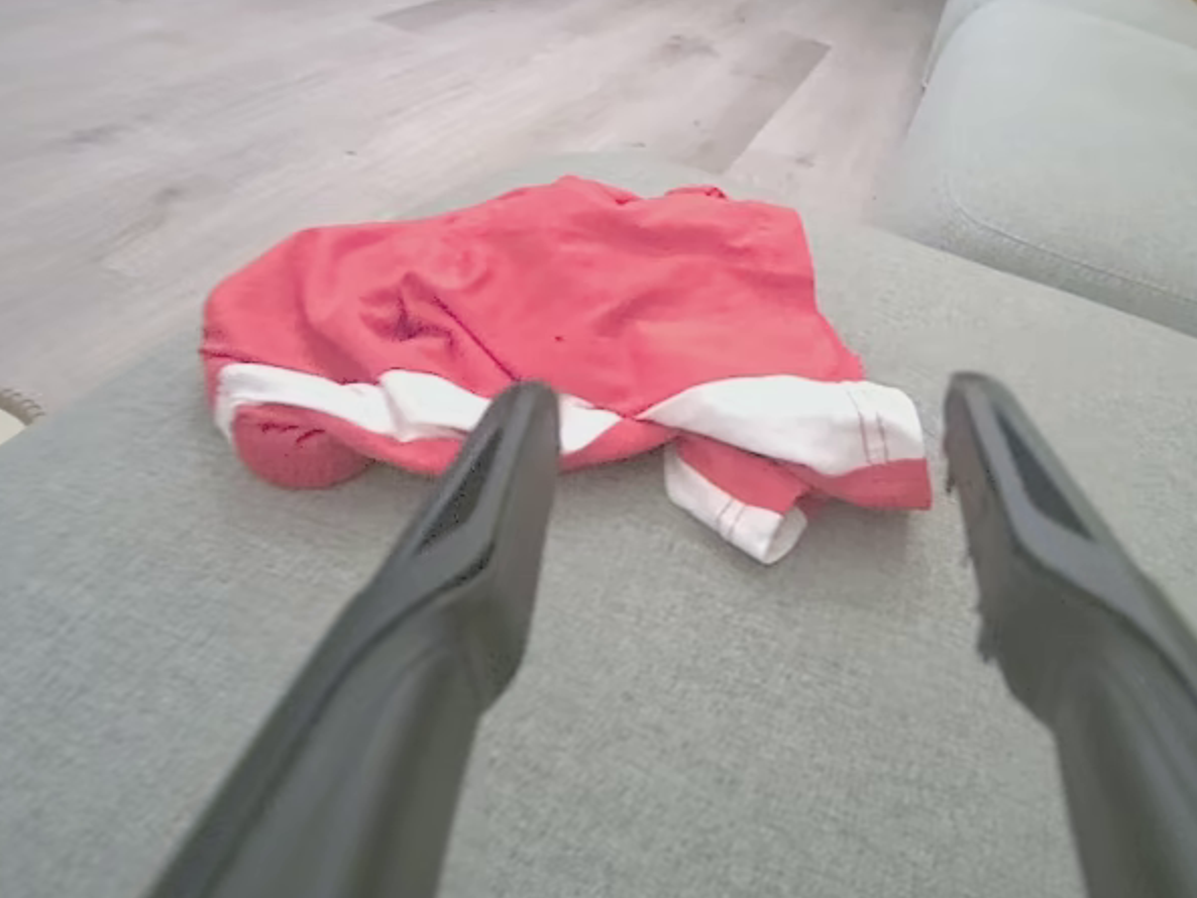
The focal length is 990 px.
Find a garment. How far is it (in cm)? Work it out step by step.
Position in the image: (624, 297)
Endpoints: (212, 292), (910, 402)
Span in pixels = sqrt((910 - 212)^2 + (402 - 292)^2) = 707 px
True span: about 22.0 cm
Distance from the camera = focal length * true span / span in pixels = 990 * 22.0 / 707 = 30.8 cm
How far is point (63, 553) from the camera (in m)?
0.252
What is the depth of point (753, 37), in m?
2.360
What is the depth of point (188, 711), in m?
0.223
